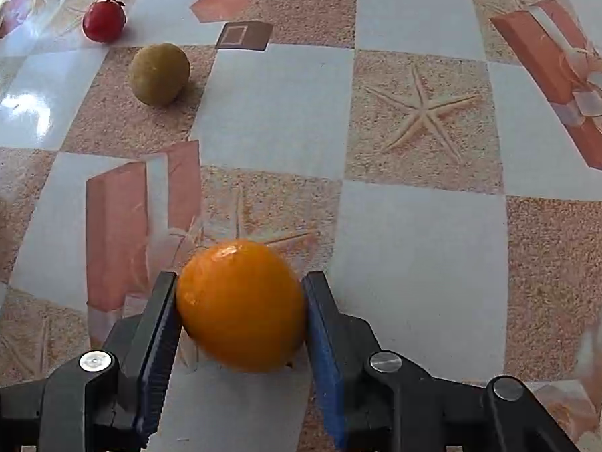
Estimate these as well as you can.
Q1. Tell me how far into the scene the yellow-green fruit at x=161, y=65 sits, measured from the camera. [centimeters] Answer in JSON.
A1. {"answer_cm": 16.0}

Q2. Tell me how far into the scene the large orange at x=238, y=295 sits, measured from the camera. [centimeters] Answer in JSON.
A2. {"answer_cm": 10.2}

Q3. Tell me how far into the scene the red fruit at x=105, y=17 sits, measured from the camera. [centimeters] Answer in JSON.
A3. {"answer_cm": 19.3}

Q4. Planning a pinch grasp on the yellow-green fruit at x=161, y=65: how wide is it? [centimeters] Answer in JSON.
A4. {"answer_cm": 2.7}

Q5. The large orange at x=238, y=295: how wide? [centimeters] Answer in JSON.
A5. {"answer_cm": 3.3}

Q6. How much distance lies between the yellow-green fruit at x=161, y=65 and the large orange at x=238, y=295, point to point? [centimeters] Answer in JSON.
A6. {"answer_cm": 10.0}

